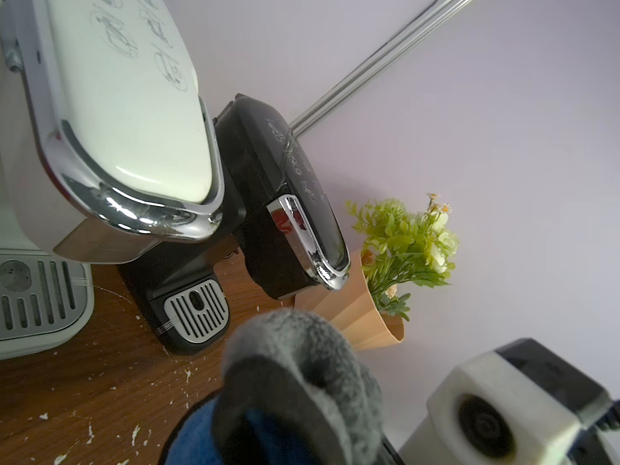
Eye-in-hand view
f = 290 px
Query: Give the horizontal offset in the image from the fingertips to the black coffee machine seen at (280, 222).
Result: left: 0.019 metres
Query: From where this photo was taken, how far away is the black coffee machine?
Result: 0.259 metres
